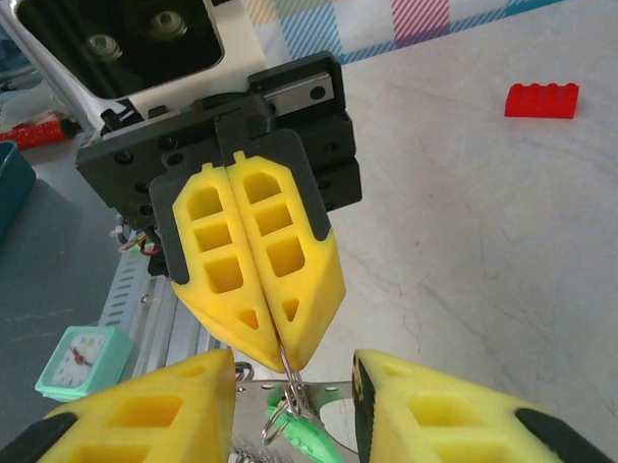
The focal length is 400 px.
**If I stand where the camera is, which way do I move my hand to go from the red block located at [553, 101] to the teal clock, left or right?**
left

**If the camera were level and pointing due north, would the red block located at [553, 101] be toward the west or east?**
east

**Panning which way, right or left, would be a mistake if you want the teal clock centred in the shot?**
right

